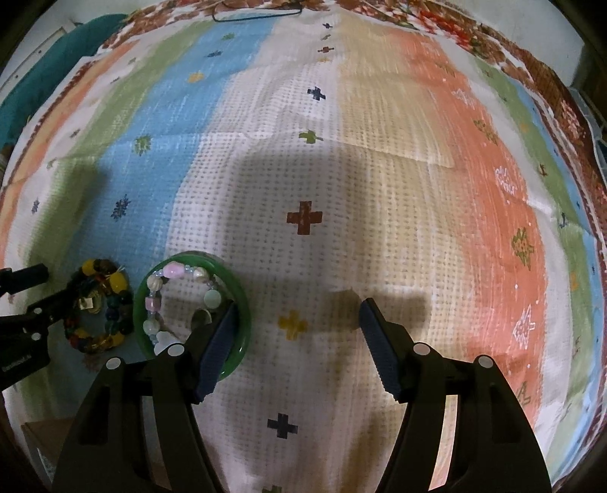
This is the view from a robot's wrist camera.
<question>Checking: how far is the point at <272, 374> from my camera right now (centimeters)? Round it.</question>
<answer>10</answer>
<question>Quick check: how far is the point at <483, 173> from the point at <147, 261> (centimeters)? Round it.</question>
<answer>27</answer>
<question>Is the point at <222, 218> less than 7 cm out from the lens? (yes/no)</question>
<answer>No</answer>
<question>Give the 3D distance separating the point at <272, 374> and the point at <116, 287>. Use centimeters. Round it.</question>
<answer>11</answer>
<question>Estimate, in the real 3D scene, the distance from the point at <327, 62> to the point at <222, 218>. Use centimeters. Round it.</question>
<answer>20</answer>
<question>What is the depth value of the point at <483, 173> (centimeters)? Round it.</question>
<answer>15</answer>
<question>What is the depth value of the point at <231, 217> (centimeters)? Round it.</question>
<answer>13</answer>
